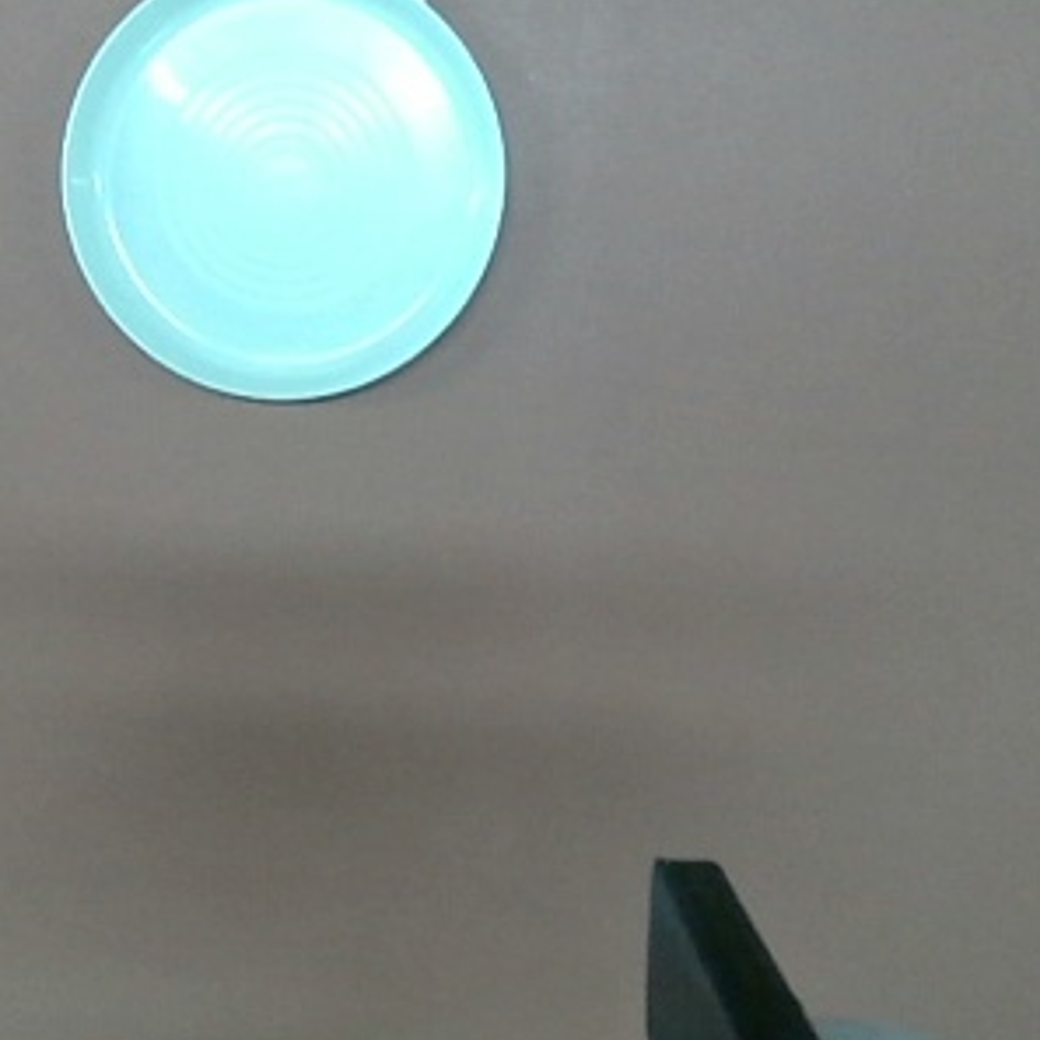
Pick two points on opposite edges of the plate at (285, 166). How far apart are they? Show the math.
Physical span ≈ 18.5 cm
Edge pixels: (64, 176), (502, 176)
Span in the image = 502 − 64 = 438 px
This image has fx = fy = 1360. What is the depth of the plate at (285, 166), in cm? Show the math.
Distance from the camera = focal length × physical span / span in the image = 1360 × 18.5 / 438 = 57.4 cm
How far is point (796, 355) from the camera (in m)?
0.57
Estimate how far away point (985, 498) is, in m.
0.57
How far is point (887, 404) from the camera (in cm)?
56.8
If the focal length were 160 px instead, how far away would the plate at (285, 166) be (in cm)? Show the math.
Distance from the camera = focal length × physical span / span in the image = 160 × 18.5 / 438 = 6.8 cm
